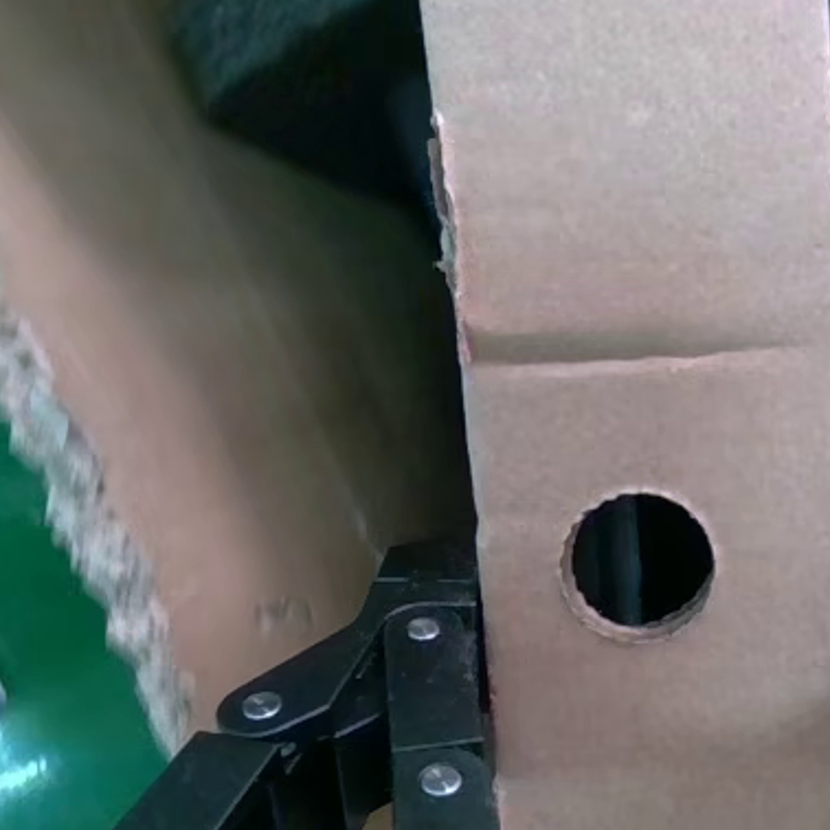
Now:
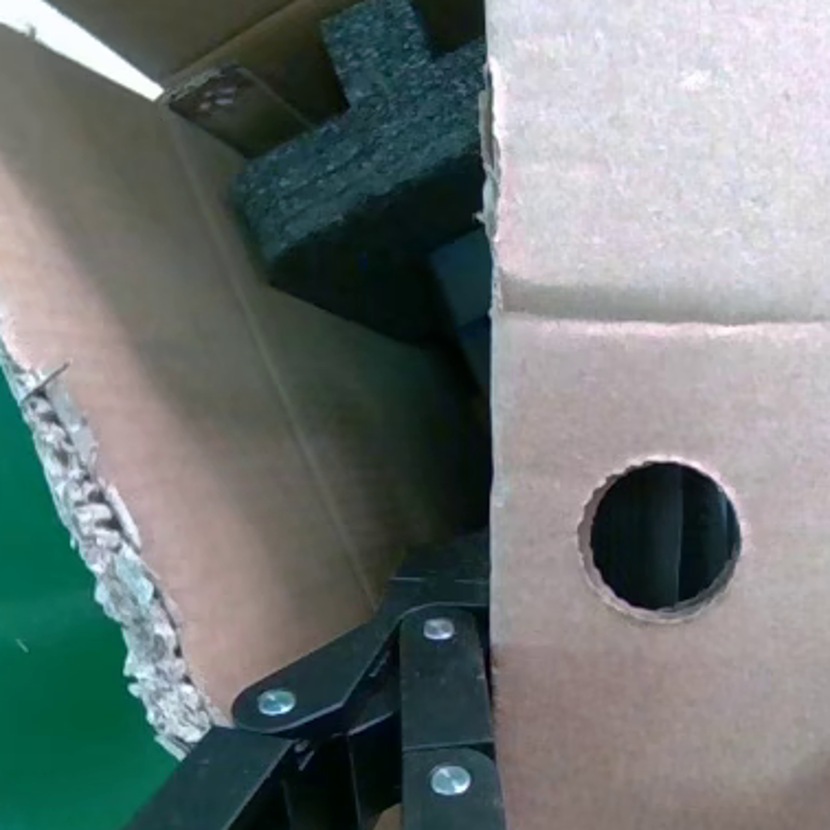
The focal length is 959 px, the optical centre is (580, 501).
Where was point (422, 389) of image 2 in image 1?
[392, 244]
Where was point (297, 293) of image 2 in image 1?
[239, 131]
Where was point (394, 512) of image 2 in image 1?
[352, 366]
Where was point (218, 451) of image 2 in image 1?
[147, 293]
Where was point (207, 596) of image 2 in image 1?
[129, 436]
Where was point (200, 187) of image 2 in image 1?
[131, 18]
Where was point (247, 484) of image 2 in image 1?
[179, 328]
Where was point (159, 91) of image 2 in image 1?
out of view
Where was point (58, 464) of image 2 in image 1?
out of view
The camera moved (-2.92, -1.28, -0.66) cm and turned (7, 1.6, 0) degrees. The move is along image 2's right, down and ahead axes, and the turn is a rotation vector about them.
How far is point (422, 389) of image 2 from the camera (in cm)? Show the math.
Match in image 1: (392, 244)
Lens distortion: small
Corrected for the turn = (392, 244) rotated by (-7, -1.6, 0) degrees = (369, 365)
Disparity in x = 369 − 422 = -53 px
Pixels from centre = 369 − 580 = -211 px
Depth = (focal length × move right − pixels from centre × move ahead) / disparity = (959 × (-2.92) − (-211) × (-0.66)) / (-53) = (-2800.28 − 139.26) / (-53) = -2939.54 / (-53) = 55.5 cm
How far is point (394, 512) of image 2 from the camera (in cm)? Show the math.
Match in image 1: (352, 366)
Lens distortion: small
Corrected for the turn = (352, 366) rotated by (-7, -1.6, 0) degrees = (326, 484)
Disparity in x = 326 − 394 = -68 px
Pixels from centre = 326 − 580 = -254 px
Depth = (focal length × move right − pixels from centre × move ahead) / disparity = (959 × (-2.92) − (-254) × (-0.66)) / (-68) = (-2800.28 − 167.64) / (-68) = -2967.92 / (-68) = 43.6 cm
